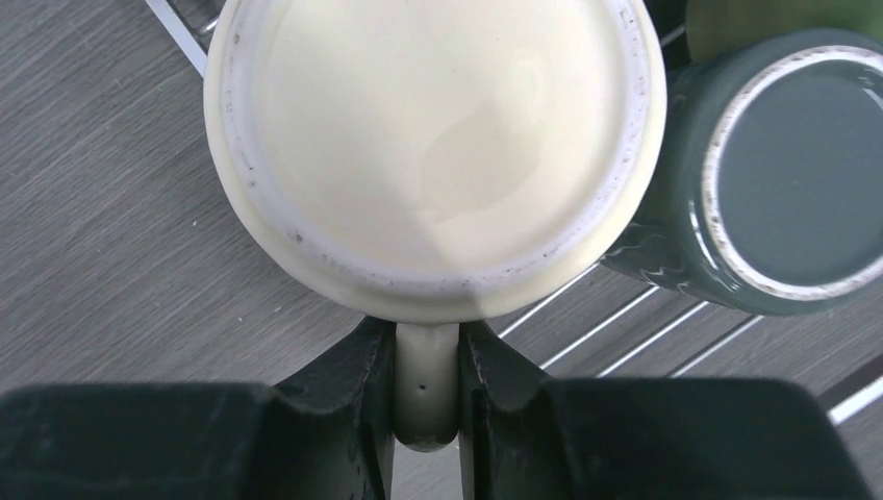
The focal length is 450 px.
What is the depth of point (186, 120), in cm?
23.4
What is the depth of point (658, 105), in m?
0.096
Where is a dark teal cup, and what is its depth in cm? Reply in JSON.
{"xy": [781, 199], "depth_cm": 12.6}
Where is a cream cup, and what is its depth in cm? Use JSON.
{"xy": [437, 146], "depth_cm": 9.5}
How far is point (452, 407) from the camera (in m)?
0.111
